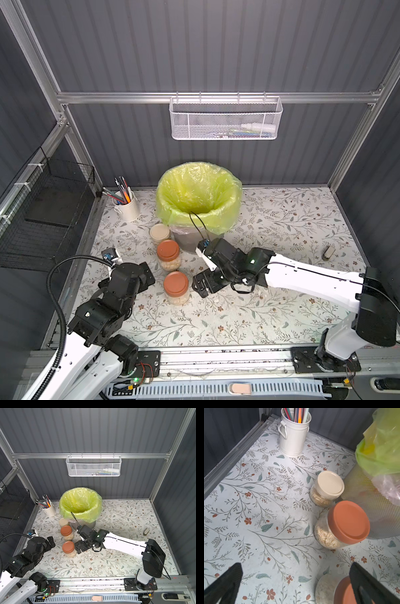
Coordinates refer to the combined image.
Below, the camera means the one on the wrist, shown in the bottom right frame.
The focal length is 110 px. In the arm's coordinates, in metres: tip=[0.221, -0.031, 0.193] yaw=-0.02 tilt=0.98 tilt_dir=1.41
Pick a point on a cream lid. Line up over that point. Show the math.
Cream lid: at (329, 485)
Where the gripper would land: (279, 568)
Offset right in the image ≈ 0.115 m
Offset up in the image ≈ 0.184 m
Image right, in the arm's axes = (cos(yaw), sin(yaw)) = (cos(-0.02), sin(-0.02)) = (1.000, -0.020)
Image up, in the arm's axes = (-sin(yaw), cos(yaw)) = (0.020, 1.000)
Move = offset right * image right + offset up * image up = 0.115 * (1.000, -0.020) + 0.184 * (0.020, 1.000) = (0.119, 0.182) m
New position = tip + move = (0.221, -0.031) + (0.119, 0.182) = (0.340, 0.151) m
Distance to move = sqrt(0.119^2 + 0.182^2) = 0.217 m
Lined up to begin with (within 0.02 m)? 0.217 >= 0.02, so no
